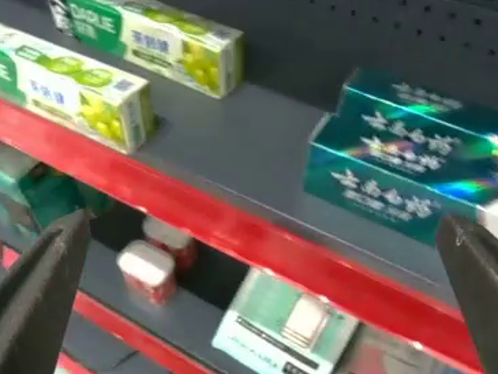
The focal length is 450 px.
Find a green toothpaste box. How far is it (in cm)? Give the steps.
Location: (284, 333)
Edges: (230, 307), (334, 363)
Span in the image = √((334 - 230)² + (363 - 307)²) = 118 px
True span ≈ 17.5 cm
Depth = focal length · true span / span in the image = 450 · 17.5 / 118 = 66.7 cm
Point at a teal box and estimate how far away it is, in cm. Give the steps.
Location: (371, 175)
Edges: (309, 157), (477, 206)
Span in the image = √((477 - 309)² + (206 - 157)²) = 175 px
True span ≈ 11.3 cm
Depth = focal length · true span / span in the image = 450 · 11.3 / 175 = 29.1 cm
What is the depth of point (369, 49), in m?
0.482
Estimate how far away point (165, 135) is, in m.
0.388
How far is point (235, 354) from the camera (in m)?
0.695
